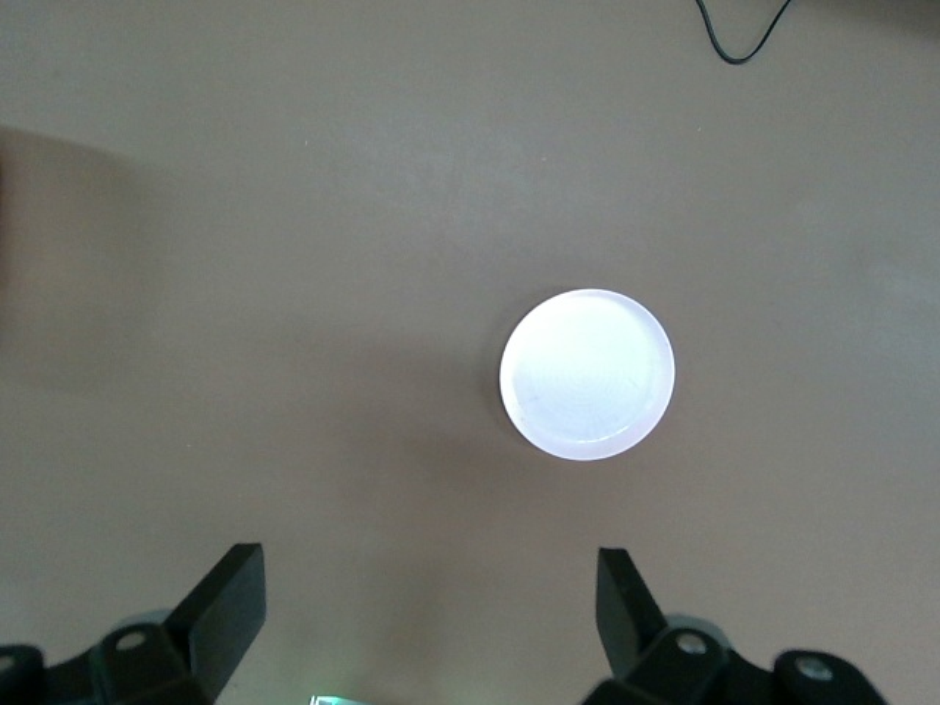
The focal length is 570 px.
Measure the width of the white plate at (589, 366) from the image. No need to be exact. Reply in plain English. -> For the white plate at (589, 366), the width is 0.18 meters.
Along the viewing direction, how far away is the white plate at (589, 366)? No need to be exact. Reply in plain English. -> Along the camera's viewing axis, the white plate at (589, 366) is 0.61 meters out.
